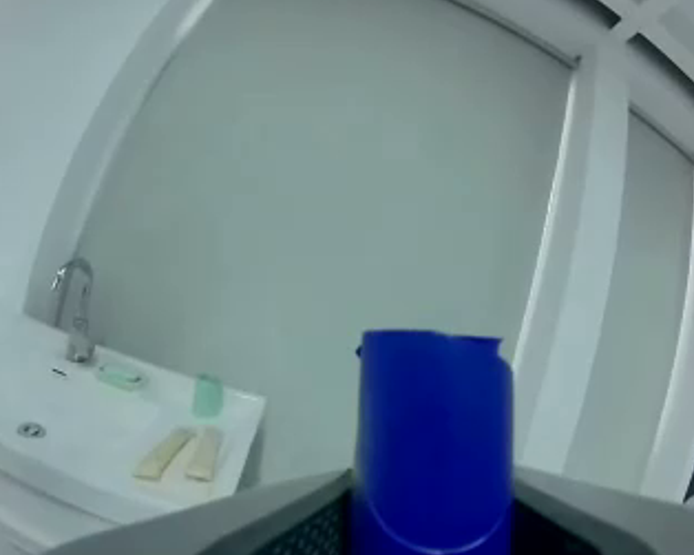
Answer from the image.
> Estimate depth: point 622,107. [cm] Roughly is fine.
114 cm
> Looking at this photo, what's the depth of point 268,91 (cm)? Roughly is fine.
116 cm
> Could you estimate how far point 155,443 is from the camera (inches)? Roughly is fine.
23 in
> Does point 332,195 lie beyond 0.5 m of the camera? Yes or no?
Yes
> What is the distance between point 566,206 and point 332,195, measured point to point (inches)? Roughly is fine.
35 in
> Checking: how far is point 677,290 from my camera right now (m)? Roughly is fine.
1.22 m
